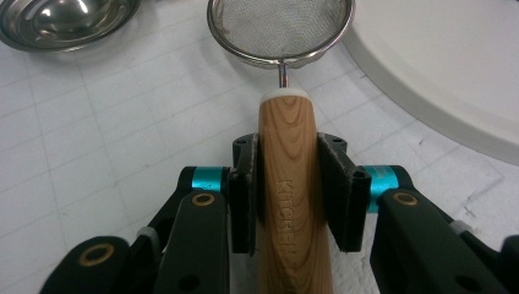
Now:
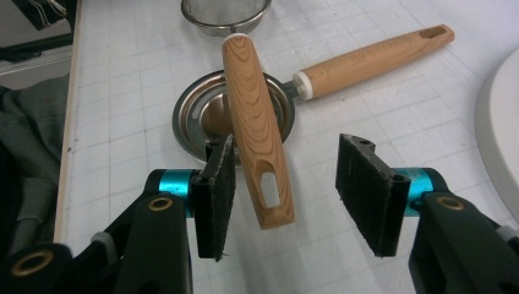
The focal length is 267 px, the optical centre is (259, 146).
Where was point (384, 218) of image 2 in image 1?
on the gripper
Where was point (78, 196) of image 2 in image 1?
out of view
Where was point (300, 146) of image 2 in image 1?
[157, 37]
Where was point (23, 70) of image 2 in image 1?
out of view
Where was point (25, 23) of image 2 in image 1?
out of view
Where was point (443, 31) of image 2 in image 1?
out of view
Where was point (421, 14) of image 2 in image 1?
out of view
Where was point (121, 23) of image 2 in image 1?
out of view
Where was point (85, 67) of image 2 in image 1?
out of view
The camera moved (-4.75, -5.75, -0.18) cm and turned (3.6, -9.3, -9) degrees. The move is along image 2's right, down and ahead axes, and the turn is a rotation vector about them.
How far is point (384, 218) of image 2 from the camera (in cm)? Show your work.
Match in image 1: it moves with the camera, so can't triangulate
Depth by eye ≈ 6.3 cm
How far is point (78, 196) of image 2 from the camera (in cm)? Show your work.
Match in image 1: out of view, so can't triangulate
Depth by eye ≈ 15.4 cm
